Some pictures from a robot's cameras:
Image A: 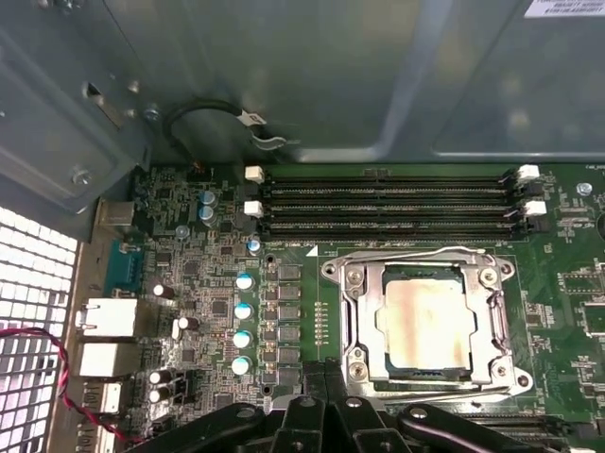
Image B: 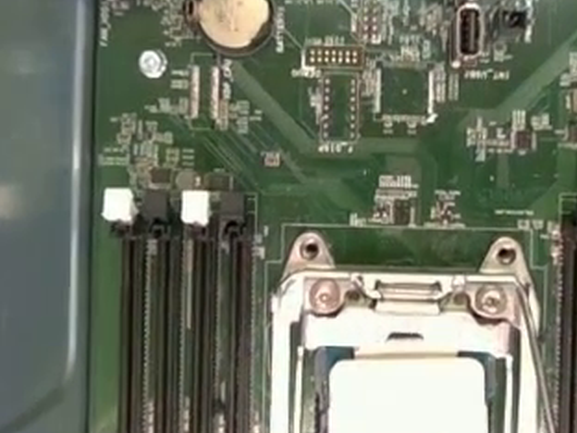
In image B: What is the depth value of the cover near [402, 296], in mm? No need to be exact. 203mm.
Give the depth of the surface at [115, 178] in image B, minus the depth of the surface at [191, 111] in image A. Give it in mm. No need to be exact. 45mm.
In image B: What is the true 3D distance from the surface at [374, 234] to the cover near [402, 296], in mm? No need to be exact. 20mm.
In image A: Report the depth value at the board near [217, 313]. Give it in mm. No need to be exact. 195mm.
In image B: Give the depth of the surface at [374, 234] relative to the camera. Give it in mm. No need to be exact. 209mm.
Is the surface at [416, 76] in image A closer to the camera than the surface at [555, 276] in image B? Yes.
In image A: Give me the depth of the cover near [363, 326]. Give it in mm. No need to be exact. 187mm.
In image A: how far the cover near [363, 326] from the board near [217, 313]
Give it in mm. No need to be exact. 75mm.
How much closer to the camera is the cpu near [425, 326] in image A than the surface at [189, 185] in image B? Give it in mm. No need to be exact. 29mm.
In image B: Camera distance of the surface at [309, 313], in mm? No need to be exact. 205mm.
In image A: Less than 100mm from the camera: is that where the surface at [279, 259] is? No.
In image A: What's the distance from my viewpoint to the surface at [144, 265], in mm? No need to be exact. 203mm.
